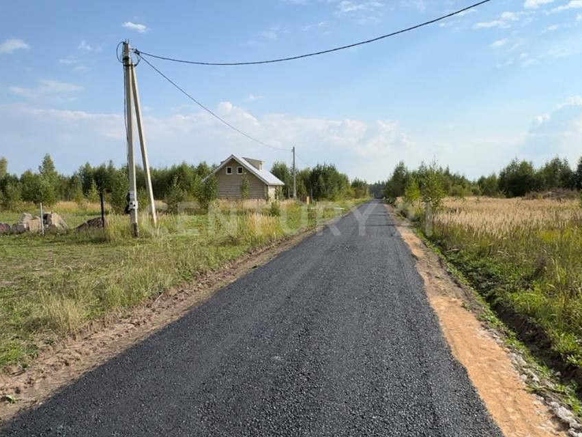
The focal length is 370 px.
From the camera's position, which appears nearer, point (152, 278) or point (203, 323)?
point (203, 323)

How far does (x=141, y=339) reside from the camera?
4684mm

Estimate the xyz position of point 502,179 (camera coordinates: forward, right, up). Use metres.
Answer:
(61.66, 35.04, 6.38)

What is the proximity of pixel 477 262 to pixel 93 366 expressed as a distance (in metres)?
8.70

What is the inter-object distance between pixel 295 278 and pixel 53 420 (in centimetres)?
516

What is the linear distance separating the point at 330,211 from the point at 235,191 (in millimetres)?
11412

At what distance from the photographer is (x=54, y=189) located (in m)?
33.7

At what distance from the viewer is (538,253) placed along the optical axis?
8090mm

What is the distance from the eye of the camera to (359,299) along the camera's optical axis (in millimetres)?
6196

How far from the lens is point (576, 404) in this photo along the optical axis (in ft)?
10.9

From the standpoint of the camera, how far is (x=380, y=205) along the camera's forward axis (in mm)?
50515

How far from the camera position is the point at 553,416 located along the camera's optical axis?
10.2 ft

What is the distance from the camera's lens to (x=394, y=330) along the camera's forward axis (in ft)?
15.8

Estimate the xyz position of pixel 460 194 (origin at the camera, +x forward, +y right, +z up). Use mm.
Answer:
(50650, 23126, 3199)

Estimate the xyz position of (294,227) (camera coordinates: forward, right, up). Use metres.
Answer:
(18.70, 0.17, -0.43)

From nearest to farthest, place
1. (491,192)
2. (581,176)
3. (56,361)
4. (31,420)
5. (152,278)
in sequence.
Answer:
(31,420)
(56,361)
(152,278)
(581,176)
(491,192)

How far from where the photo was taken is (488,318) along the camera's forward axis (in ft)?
18.5

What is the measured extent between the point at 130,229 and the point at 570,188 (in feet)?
185

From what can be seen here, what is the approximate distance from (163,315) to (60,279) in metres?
3.11

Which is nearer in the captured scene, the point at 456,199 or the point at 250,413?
the point at 250,413

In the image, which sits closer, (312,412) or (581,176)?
(312,412)

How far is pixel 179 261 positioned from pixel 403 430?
6905mm

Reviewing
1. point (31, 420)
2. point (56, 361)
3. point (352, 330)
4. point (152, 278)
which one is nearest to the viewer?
point (31, 420)
